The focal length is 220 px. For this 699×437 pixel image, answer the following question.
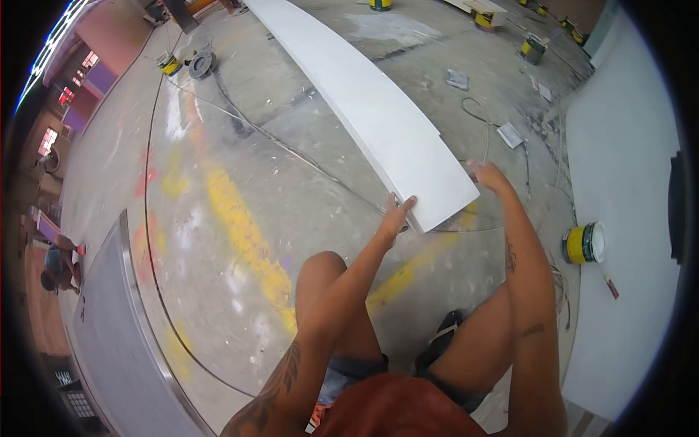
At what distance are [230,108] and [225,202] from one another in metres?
0.540

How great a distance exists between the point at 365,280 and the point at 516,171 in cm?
80.0

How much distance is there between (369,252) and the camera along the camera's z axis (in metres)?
0.447

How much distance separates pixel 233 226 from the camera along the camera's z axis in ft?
2.678

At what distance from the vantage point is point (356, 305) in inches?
16.13

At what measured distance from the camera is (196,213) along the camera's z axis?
0.848 m

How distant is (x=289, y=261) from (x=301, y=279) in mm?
291

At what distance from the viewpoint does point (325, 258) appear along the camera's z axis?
1.590 feet

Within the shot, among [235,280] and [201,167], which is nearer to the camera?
[235,280]

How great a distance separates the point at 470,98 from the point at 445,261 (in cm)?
76.9

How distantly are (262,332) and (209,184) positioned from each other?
67.1cm

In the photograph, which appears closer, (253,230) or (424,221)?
(424,221)

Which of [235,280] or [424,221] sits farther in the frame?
[235,280]

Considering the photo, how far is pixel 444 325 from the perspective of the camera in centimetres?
60.9

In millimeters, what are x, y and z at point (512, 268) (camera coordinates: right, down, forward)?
(281, 100, 289)

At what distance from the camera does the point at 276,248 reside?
0.766m

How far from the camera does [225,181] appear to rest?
86.5 cm

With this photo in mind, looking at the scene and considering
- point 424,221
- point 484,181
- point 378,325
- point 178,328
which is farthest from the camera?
point 178,328

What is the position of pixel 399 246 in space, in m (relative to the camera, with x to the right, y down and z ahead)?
(0.178, 0.123, 0.724)

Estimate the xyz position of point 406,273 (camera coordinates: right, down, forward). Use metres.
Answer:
(0.198, 0.214, 0.699)

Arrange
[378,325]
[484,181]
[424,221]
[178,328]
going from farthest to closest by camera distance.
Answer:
[178,328], [378,325], [424,221], [484,181]

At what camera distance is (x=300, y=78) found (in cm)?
98.1

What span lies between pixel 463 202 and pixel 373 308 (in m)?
0.439
